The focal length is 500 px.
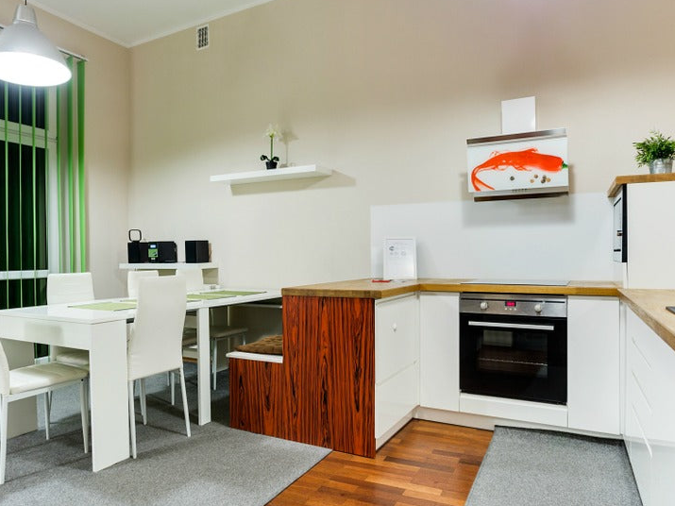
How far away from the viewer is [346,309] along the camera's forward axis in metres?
2.58

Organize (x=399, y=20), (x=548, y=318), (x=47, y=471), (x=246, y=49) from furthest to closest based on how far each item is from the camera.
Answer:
(x=246, y=49) > (x=399, y=20) > (x=548, y=318) > (x=47, y=471)

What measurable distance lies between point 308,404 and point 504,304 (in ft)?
3.97

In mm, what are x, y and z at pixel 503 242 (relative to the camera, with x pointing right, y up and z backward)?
(1114, 76, -3431)

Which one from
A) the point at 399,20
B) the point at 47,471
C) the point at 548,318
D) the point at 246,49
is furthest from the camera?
the point at 246,49

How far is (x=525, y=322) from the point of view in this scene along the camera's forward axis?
2794 millimetres

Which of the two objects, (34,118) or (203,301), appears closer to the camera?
(203,301)

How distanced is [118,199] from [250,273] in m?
1.80

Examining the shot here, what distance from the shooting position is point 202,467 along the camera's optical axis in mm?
2389

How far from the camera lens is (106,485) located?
220 cm

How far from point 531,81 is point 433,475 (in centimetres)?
254

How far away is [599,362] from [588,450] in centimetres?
44

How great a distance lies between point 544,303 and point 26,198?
4107 mm

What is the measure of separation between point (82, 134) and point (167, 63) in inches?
44.0

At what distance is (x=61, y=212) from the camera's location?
450 centimetres

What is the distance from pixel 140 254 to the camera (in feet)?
16.0

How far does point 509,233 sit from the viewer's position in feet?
11.2

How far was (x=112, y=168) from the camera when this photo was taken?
5056 millimetres

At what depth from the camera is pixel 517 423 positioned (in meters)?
2.89

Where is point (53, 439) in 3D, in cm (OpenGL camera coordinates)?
(-157, -103, -273)

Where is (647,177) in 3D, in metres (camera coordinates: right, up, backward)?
(1.48, 0.36, -2.46)

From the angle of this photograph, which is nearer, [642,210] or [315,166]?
[642,210]

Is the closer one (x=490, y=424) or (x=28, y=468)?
(x=28, y=468)
